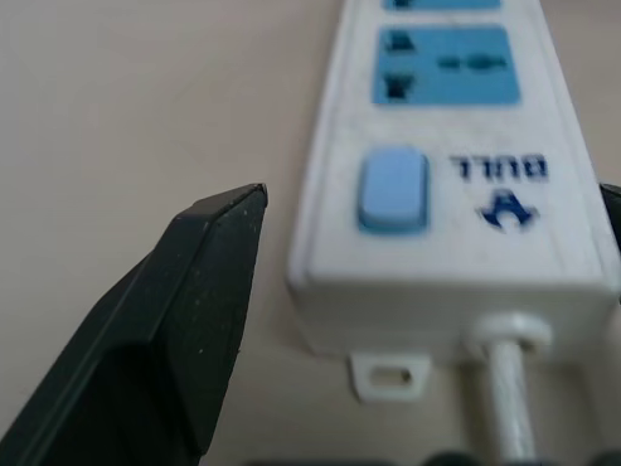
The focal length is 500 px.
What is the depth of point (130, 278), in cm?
6.5
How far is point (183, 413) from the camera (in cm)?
6.4
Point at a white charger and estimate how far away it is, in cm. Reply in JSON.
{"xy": [452, 242], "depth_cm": 8.4}
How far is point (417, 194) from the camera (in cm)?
8.8
